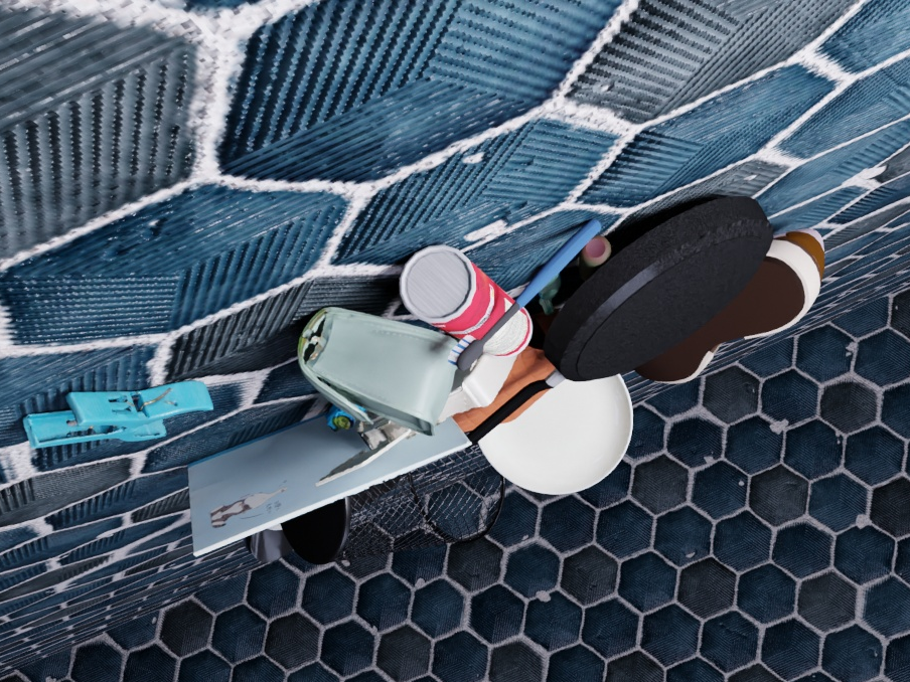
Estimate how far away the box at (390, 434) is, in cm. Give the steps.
Edges: (319, 480), (510, 372)
Real size parallel to the image plane ≈ 19.1 cm
Size in pixels = √((510 - 319)² + (480 - 372)²) = 219 px
Focal length ≈ 920 px
Distance = focal length × real size / size in pixels = 920 × 19.1 / 219 = 80.2 cm
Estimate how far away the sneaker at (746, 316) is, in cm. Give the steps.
Edges: (663, 383), (820, 234)
Real size parallel to the image plane ≈ 24.4 cm
Size in pixels = √((820 - 663)² + (383 - 234)²) = 216 px
Distance = focal length × real size / size in pixels = 920 × 24.4 / 216 = 103.9 cm
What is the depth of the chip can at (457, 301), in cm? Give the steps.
Edges: (408, 260), (520, 353)
Real size parallel to the image plane ≈ 10.8 cm
Size in pixels = √((520 - 408)² + (353 - 260)²) = 146 px
Distance = focal length × real size / size in pixels = 920 × 10.8 / 146 = 68.1 cm
